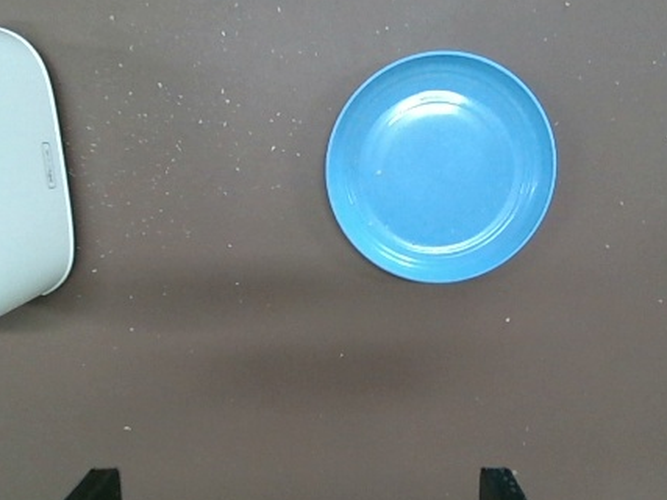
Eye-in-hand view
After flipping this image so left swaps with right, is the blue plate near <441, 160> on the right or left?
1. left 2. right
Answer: 1
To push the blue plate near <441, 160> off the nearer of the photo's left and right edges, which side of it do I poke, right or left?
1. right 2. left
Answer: 2
